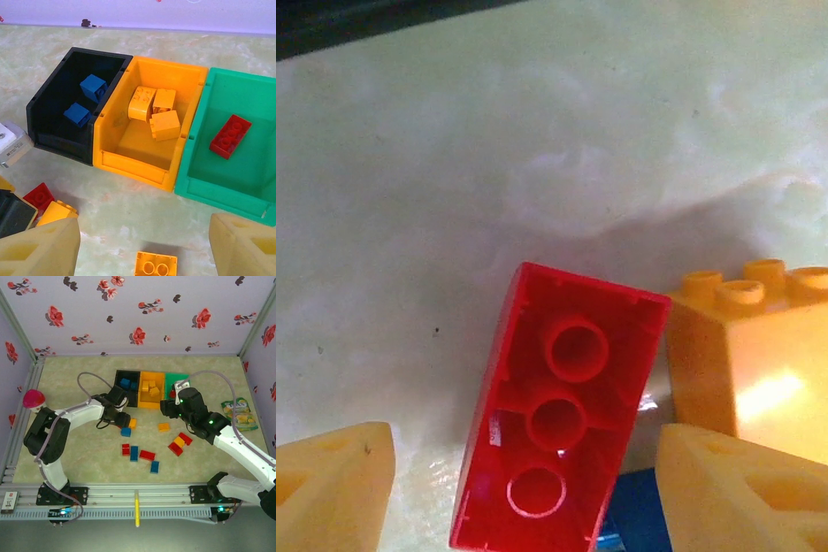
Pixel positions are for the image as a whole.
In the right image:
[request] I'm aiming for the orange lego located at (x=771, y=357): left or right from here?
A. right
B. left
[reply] A.
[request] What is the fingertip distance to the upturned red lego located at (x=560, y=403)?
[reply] 0.9 centimetres
